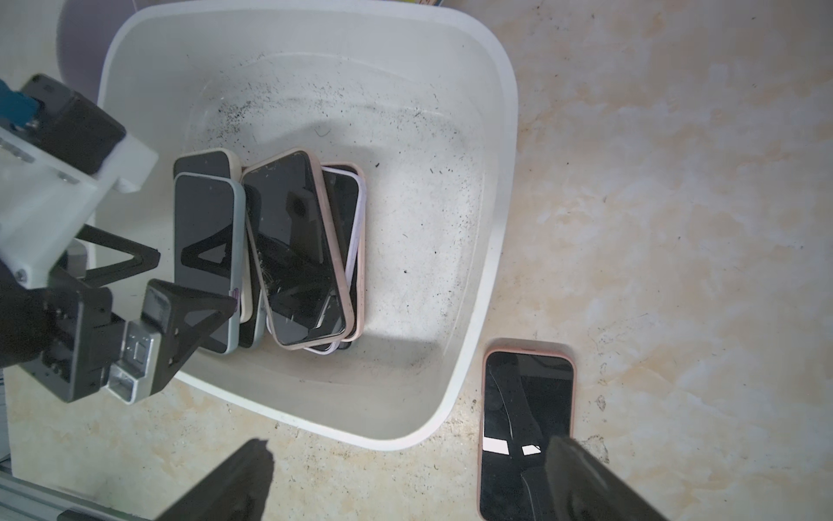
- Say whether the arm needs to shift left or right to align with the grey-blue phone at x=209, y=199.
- Left
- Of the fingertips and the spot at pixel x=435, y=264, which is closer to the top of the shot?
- The spot at pixel x=435, y=264
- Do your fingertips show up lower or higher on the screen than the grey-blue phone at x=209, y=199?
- Lower
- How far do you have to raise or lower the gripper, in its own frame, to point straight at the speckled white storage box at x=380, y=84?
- Up by 11.3 cm
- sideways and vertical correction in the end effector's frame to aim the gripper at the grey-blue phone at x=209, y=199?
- Left by 17.7 cm and up by 2.8 cm
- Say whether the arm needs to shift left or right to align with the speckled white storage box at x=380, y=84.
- Left
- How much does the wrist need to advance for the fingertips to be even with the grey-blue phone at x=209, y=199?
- 18.9 cm
